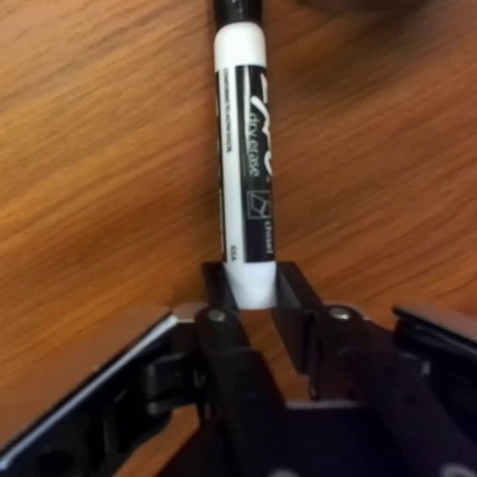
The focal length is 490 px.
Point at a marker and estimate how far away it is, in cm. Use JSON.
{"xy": [240, 40], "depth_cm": 15.8}
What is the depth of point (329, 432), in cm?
8.7
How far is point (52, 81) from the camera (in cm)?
18.1
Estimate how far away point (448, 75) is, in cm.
17.9
